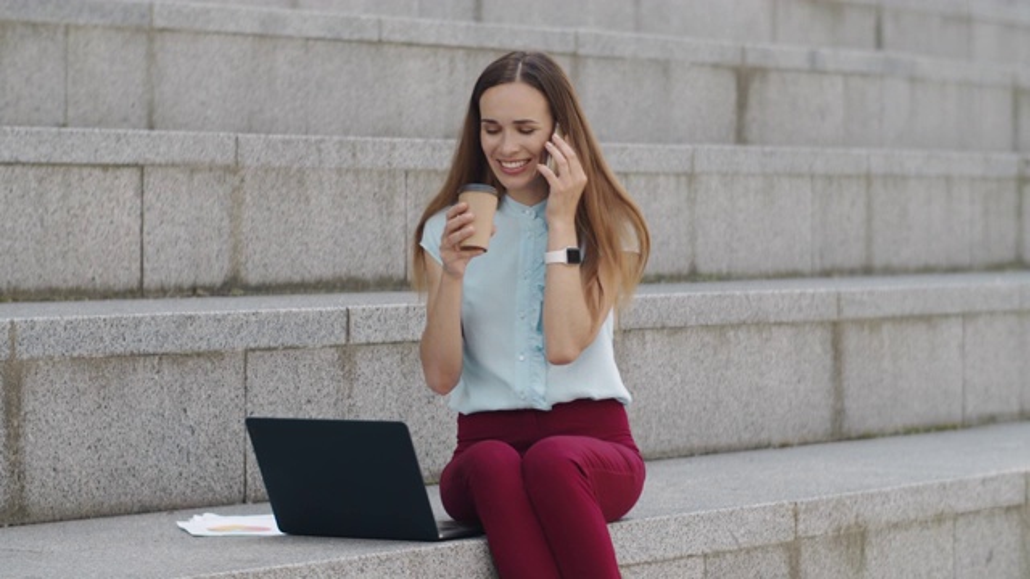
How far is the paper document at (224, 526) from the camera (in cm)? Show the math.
Opposite edges: (176, 524), (276, 524)
Physical size ≈ 28.9 cm
Apparent size = 276 - 176 = 100 px
Focal length ≈ 1900 px
Depth = focal length × physical size / apparent size = 1900 × 28.9 / 100 = 549.1 cm
